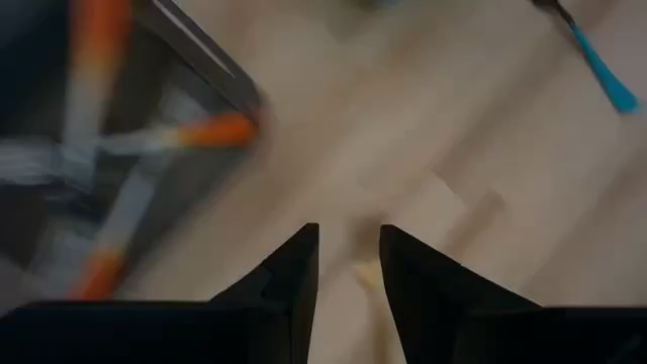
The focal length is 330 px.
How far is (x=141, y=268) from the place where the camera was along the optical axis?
22.4cm

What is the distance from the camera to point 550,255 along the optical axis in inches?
11.10

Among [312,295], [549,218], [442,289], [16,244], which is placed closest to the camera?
[442,289]

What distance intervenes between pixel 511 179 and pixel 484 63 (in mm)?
98

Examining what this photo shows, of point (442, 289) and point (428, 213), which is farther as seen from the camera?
point (428, 213)

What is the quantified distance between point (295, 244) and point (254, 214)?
15.8cm

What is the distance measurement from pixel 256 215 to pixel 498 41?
0.240m

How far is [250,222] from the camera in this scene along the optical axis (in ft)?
0.782

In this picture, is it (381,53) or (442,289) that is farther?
(381,53)

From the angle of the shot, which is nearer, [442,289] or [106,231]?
[442,289]

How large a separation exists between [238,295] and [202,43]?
0.214 meters

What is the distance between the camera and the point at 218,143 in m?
0.229

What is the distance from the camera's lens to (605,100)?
0.936 ft

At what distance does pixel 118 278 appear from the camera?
0.719ft

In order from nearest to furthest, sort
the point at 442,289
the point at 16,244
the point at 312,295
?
the point at 442,289 < the point at 312,295 < the point at 16,244

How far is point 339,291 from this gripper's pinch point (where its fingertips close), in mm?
155

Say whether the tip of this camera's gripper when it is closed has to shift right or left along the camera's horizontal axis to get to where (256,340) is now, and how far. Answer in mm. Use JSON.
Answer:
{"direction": "left", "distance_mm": 18}

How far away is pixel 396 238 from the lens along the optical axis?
0.093m

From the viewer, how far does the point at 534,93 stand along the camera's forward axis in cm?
27.4

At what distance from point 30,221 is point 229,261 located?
0.415 ft

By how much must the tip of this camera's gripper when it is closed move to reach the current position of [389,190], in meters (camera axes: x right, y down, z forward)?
(0.040, -0.015, 0.146)

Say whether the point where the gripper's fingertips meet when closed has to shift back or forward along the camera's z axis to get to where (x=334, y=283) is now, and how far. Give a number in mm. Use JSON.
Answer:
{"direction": "forward", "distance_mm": 141}

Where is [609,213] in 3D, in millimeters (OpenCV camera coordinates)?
(254, 26, 290)

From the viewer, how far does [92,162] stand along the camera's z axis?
8.35 inches

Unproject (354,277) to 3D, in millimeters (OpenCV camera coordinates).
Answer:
(22, 71, 253)

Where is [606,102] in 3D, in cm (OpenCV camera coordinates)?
(24.8, -7.3, 28.5)

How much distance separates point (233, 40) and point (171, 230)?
0.459 ft
